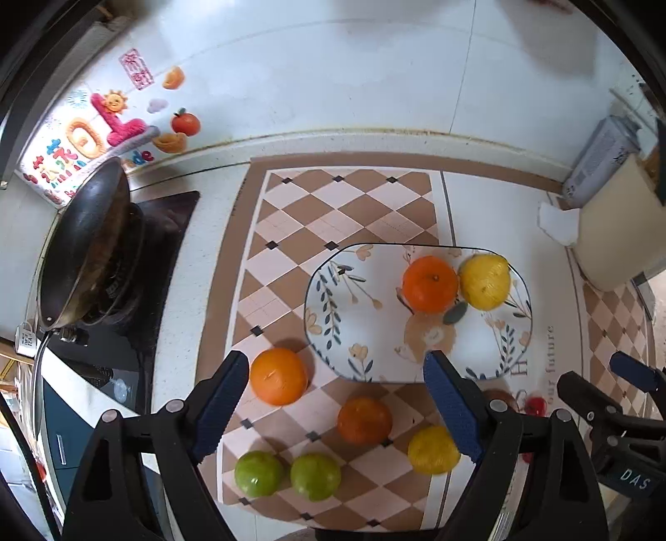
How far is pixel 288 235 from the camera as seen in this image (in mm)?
345

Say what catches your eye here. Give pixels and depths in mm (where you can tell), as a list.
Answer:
- brighter orange [277,375]: 237 mm
- small yellow citrus [434,449]: 192 mm
- dark wok [81,246]
- flowered plate [333,303]: 294 mm
- large yellow citrus [485,281]: 231 mm

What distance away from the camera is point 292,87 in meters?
0.28

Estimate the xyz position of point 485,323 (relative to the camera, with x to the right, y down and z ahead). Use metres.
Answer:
(0.182, 0.050, 0.267)

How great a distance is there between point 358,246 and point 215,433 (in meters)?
0.26

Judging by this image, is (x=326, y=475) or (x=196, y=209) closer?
(x=326, y=475)

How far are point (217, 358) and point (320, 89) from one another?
0.39 metres

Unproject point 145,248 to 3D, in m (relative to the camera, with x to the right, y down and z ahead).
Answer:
(-0.346, -0.062, 0.369)

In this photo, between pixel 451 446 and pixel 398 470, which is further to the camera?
pixel 398 470

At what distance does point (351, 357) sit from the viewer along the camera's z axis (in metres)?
0.27

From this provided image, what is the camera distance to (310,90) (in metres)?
0.28

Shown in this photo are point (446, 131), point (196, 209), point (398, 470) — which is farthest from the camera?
point (196, 209)

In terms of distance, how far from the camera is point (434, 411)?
248 mm

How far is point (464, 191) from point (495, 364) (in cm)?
25.8

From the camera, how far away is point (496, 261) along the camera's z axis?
22.8 cm

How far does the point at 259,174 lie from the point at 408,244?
27.2cm

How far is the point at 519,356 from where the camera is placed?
0.750ft

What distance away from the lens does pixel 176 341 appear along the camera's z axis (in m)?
0.31
